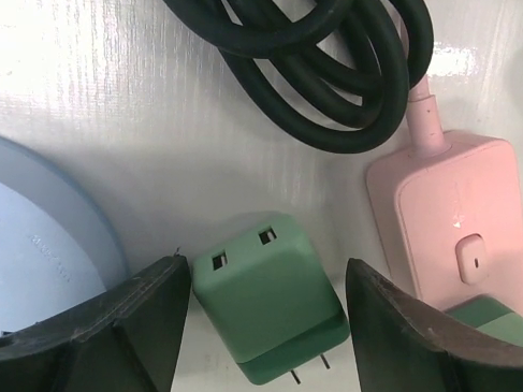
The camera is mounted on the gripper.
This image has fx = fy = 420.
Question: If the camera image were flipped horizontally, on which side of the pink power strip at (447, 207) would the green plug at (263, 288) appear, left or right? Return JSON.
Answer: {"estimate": "right"}

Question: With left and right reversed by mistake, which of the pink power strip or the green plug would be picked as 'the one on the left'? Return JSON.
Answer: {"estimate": "the pink power strip"}

